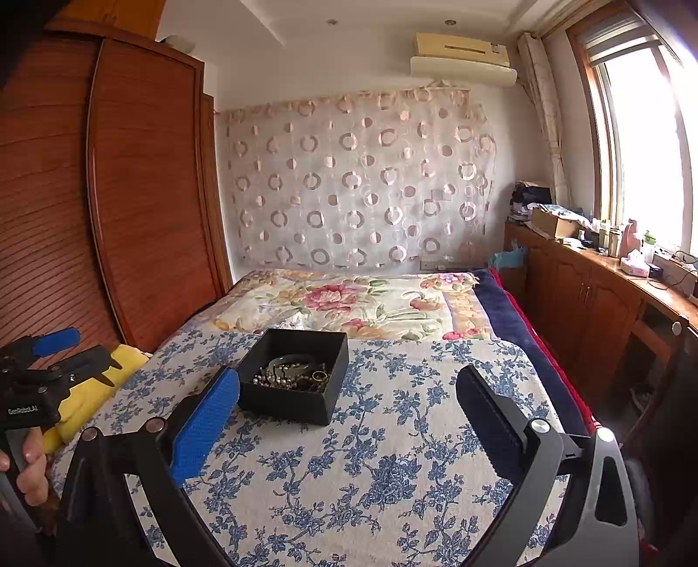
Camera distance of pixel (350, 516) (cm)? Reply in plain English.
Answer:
The range from the camera to pixel (350, 516) is 18.5 cm.
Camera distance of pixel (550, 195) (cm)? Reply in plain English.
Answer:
The range from the camera to pixel (550, 195) is 153.7 cm.
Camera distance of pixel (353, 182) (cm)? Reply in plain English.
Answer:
The range from the camera to pixel (353, 182) is 201.0 cm.
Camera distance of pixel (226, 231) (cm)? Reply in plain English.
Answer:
The range from the camera to pixel (226, 231) is 229.4 cm.
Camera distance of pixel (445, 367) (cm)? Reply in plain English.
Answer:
The range from the camera to pixel (445, 367) is 37.2 cm.
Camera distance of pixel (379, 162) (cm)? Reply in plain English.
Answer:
The range from the camera to pixel (379, 162) is 191.8 cm.
